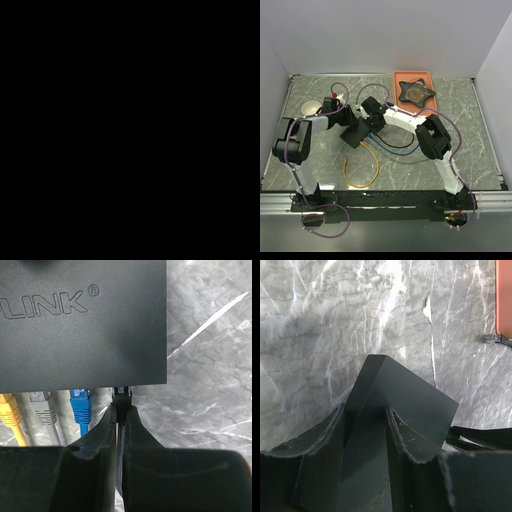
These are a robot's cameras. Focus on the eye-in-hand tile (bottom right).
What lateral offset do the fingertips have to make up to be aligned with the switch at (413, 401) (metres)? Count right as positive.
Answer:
0.035
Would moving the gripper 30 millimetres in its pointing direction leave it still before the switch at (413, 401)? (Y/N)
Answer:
N
